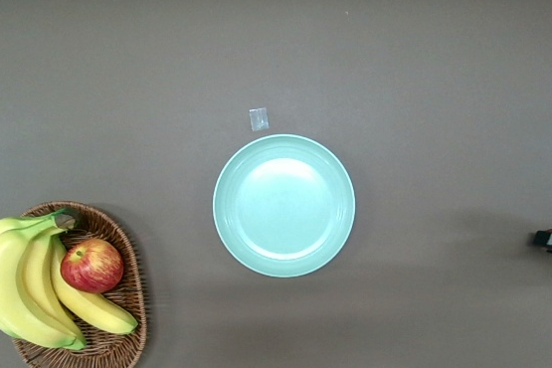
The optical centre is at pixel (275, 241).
### Tell me the coordinates of the red apple in the camera's frame of reference, where the axes are x right, y up, z forward, in cm.
(-24.6, -3.5, 51.5)

